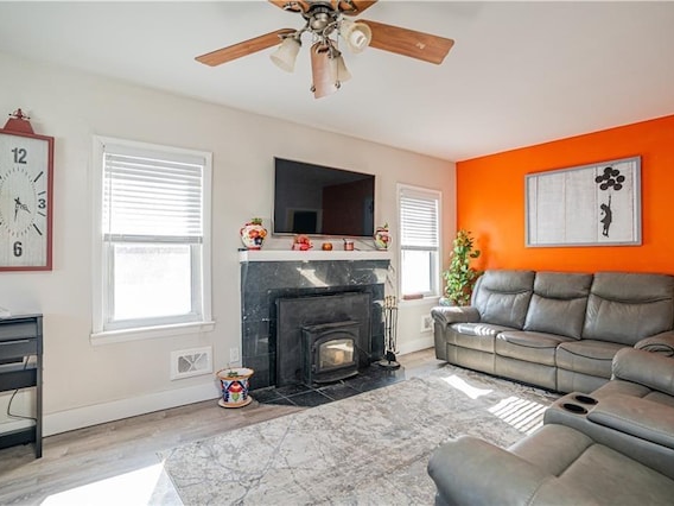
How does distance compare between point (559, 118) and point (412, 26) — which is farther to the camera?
point (559, 118)

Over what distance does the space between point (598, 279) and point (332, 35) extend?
3.42m

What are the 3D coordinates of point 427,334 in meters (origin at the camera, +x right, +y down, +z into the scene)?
(1.27, 1.13, 5.17)

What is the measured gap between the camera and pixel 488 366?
3.86m

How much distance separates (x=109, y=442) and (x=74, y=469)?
324 mm

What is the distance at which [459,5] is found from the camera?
204cm

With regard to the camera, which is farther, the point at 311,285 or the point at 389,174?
the point at 389,174

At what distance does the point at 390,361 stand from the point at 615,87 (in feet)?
11.0

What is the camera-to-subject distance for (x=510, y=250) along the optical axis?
4.84 meters

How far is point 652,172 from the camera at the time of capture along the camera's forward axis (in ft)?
12.1

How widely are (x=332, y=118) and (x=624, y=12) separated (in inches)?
95.6

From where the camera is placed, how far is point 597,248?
13.3ft

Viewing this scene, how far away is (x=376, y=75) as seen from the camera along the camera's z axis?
287cm

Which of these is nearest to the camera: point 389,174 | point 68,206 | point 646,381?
point 646,381

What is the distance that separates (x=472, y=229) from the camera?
5322 millimetres

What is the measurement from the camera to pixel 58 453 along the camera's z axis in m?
2.52

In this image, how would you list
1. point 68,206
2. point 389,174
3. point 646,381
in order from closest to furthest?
1. point 646,381
2. point 68,206
3. point 389,174

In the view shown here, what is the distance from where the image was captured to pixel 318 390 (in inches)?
139

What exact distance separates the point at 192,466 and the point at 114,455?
22.8 inches

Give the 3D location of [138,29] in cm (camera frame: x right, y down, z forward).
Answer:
(-120, -136, 233)

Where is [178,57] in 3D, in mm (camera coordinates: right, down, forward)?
(-1095, -1355, 2658)

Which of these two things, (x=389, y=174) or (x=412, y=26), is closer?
(x=412, y=26)

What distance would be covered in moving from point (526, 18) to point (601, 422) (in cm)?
218
